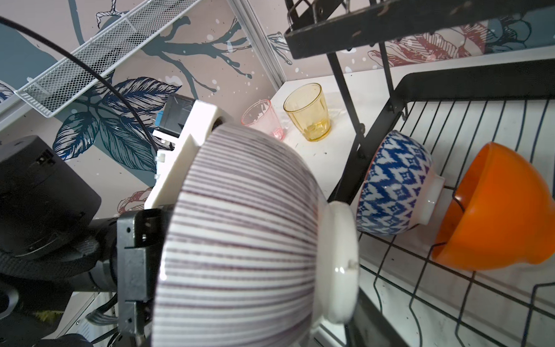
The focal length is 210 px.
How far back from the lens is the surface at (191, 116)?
15.0cm
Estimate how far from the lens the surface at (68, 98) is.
39.5cm
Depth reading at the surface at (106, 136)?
49.4cm
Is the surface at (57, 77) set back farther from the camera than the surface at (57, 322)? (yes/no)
Yes
